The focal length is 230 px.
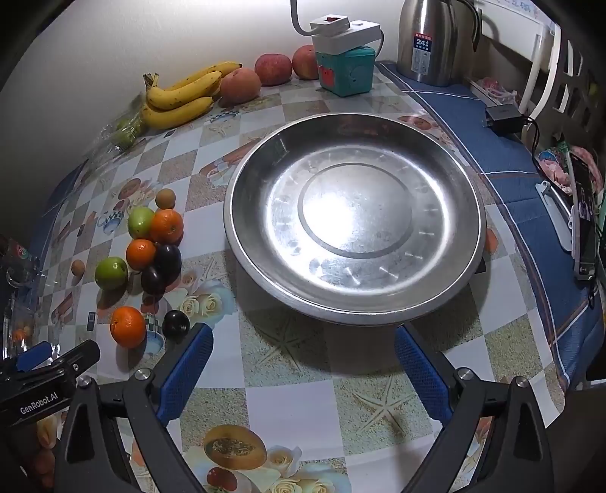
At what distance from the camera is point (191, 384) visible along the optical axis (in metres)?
0.081

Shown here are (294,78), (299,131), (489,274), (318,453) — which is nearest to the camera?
(318,453)

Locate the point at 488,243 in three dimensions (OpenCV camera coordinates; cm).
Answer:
(18.6, -1.8, 17.7)

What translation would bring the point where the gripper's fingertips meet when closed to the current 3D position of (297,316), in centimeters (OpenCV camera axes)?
(-0.4, 0.6, 4.9)

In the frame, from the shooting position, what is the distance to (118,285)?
0.200m

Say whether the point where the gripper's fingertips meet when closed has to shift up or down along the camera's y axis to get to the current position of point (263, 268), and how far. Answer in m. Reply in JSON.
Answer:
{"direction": "up", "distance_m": 0.031}

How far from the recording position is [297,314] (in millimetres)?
179

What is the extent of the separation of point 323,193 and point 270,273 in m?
0.102

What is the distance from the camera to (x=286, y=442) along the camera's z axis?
0.442 ft

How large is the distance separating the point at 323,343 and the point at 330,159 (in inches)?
7.60

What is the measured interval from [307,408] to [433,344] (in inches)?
4.24

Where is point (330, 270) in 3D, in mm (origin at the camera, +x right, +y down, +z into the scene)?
(23, 8, 190)

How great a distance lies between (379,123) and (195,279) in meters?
0.262

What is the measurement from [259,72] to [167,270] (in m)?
0.394

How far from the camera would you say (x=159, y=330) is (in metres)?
0.186

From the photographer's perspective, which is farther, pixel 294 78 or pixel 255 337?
pixel 294 78

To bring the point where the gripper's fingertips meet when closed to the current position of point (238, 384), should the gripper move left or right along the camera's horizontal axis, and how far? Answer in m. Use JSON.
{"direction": "left", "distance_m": 0.050}

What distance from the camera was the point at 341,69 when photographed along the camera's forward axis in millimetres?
261

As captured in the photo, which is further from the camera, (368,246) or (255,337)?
(368,246)

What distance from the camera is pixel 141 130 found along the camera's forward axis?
1.197 feet

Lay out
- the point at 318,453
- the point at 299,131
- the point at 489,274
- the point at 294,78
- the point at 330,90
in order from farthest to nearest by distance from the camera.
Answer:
the point at 294,78 > the point at 330,90 > the point at 299,131 > the point at 489,274 > the point at 318,453

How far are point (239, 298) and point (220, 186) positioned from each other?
139 millimetres

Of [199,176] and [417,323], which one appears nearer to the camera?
[417,323]

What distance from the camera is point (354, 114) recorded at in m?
0.229

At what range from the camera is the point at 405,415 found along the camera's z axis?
132mm

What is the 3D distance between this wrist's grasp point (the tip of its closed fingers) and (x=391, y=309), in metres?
0.060

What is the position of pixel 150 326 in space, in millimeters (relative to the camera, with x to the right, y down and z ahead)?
(-149, 65, 188)
